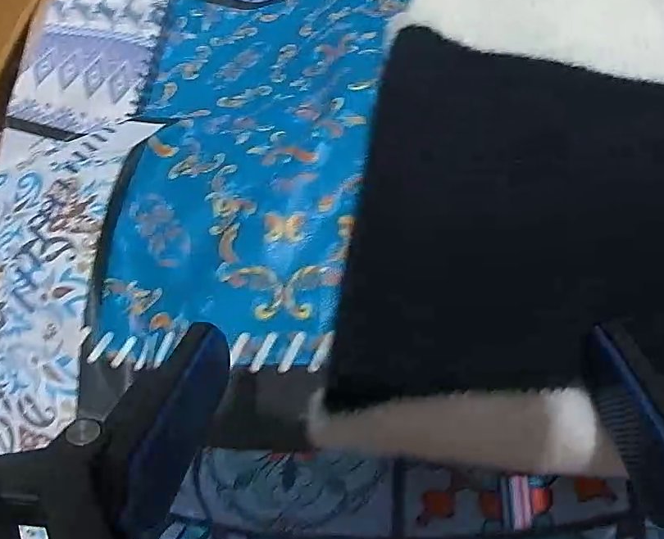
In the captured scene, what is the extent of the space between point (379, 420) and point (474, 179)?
0.063 meters

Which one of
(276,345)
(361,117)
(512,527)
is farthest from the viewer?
(361,117)

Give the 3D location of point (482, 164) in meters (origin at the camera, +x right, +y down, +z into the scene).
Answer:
(0.038, -0.027, 0.123)

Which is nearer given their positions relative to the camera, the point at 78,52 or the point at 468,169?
the point at 468,169

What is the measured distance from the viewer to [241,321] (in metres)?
0.173

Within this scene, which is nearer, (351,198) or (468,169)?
(468,169)

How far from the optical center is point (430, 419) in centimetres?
10.5

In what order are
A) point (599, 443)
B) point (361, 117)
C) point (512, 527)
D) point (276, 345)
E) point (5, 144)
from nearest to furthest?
point (599, 443)
point (512, 527)
point (276, 345)
point (361, 117)
point (5, 144)

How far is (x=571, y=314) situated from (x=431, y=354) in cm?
3.4

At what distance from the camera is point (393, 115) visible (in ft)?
0.434

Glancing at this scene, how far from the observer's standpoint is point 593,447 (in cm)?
9.4

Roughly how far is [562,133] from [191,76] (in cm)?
23.5

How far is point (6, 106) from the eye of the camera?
1.073 ft

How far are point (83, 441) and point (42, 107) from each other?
253 millimetres

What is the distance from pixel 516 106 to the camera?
129 mm

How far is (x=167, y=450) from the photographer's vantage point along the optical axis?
8.3 cm

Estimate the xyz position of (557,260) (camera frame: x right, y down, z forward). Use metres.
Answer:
(0.053, -0.001, 0.110)

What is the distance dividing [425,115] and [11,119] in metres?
0.252

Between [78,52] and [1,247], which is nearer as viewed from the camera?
[1,247]

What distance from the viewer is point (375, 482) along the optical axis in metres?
0.139

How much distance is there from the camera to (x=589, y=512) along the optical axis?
0.375ft

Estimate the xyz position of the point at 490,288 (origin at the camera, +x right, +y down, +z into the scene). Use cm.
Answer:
(3.6, 0.5, 11.0)
